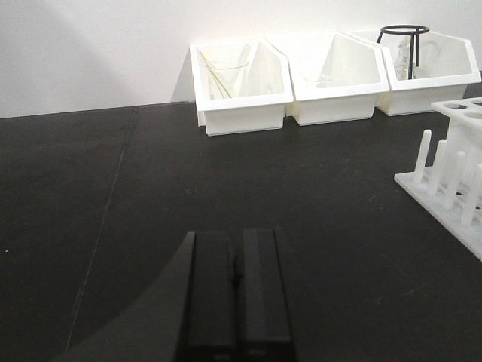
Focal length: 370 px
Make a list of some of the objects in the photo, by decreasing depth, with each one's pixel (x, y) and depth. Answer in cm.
1. clear plastic cup: [315, 81], 80.0 cm
2. white plastic bin: [336, 77], 76.5 cm
3. white plastic bin: [241, 87], 75.8 cm
4. clear plastic bottle: [401, 63], 68.1 cm
5. white plastic bin: [447, 64], 66.4 cm
6. black ring stand: [414, 31], 62.6 cm

